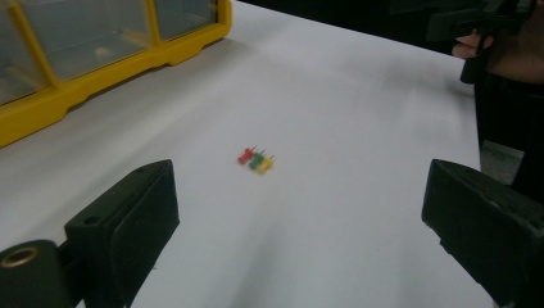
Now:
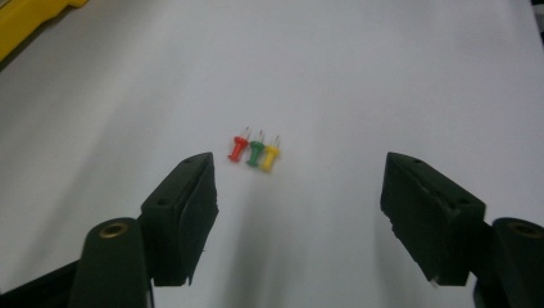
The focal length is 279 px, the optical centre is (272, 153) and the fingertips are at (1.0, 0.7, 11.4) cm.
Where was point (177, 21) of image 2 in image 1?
[230, 83]
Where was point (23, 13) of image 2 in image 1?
[143, 60]
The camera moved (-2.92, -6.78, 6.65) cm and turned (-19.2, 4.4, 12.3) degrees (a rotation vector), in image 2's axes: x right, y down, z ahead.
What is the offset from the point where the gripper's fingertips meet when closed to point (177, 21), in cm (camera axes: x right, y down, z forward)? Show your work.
Match in image 1: (230, 83)
Lens distortion: small
Without the rotation = (230, 83) rotated by (19.2, -4.4, -12.3) degrees = (172, -16)
Disparity in y = -16 - 21 = -37 px
Pixels from centre = -16 - 153 = -169 px
Depth = (focal length · move down - pixels from centre · move ahead) / disparity = (279 · (-6.78) - (-169) · 6.65) / (-37) = (-1891.62 - (-1123.85)) / (-37) = -767.77 / (-37) = 20.8 cm
Right of the camera ≈ -7.1 cm
Down from the camera ≈ -10.0 cm
From the fingertips = (right, down, depth) - fingertips = (-7.1, -10.0, 20.8) - (1.0, 0.7, 11.4) = (-8.1, -10.7, 9.4) cm
Between the fingers? no
